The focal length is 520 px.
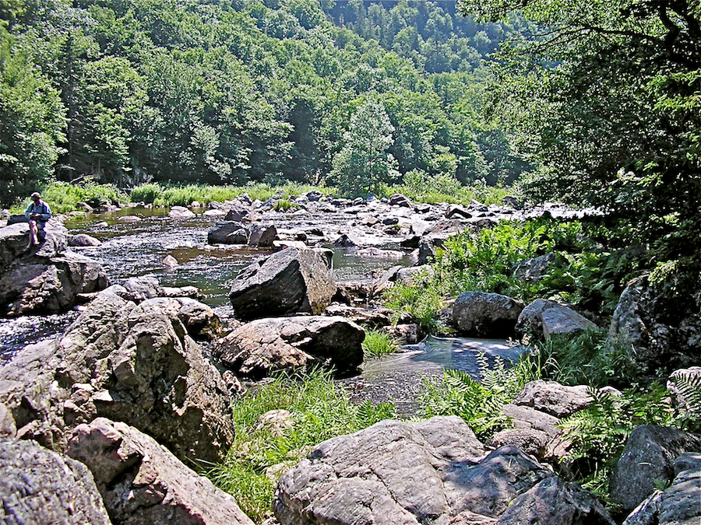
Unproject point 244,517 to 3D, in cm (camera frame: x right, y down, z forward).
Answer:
(-69, 168, 344)

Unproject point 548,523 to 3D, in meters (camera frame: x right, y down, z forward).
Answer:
(0.97, 1.27, 2.55)

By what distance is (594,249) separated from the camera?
9.20m

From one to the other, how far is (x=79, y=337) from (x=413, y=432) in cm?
279

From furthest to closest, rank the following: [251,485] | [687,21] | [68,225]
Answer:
1. [68,225]
2. [687,21]
3. [251,485]

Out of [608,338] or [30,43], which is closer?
[608,338]

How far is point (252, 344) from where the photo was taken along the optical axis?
25.6 ft

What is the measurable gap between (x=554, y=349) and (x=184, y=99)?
60.8 metres

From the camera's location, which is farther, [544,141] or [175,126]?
[175,126]

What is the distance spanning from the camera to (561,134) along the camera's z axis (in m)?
11.4

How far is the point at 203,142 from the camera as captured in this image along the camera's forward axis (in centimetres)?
5819

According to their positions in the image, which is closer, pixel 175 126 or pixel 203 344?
pixel 203 344

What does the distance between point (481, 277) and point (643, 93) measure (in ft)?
14.8

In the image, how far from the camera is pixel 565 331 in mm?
6797

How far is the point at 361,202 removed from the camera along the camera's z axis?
148 ft

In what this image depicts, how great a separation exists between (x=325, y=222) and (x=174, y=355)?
84.6ft

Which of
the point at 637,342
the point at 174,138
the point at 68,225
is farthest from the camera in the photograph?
the point at 174,138

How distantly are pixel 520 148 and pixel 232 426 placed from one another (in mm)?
11304

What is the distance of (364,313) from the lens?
33.9ft

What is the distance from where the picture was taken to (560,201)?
14.5 metres

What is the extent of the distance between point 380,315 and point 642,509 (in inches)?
318

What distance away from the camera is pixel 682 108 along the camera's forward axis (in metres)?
5.11

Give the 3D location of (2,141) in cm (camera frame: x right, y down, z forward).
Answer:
(-1977, -691, 2973)
